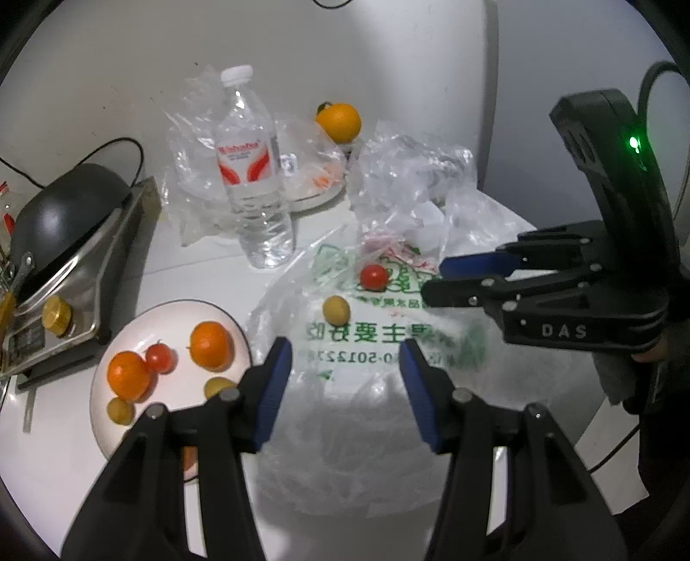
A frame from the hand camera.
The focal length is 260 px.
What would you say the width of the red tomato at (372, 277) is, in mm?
28 mm
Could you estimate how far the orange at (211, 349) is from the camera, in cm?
18.1 cm
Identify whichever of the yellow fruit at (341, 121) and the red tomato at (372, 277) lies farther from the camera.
the yellow fruit
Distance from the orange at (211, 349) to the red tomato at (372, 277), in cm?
16.3 cm
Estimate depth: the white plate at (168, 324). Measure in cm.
21.9 cm
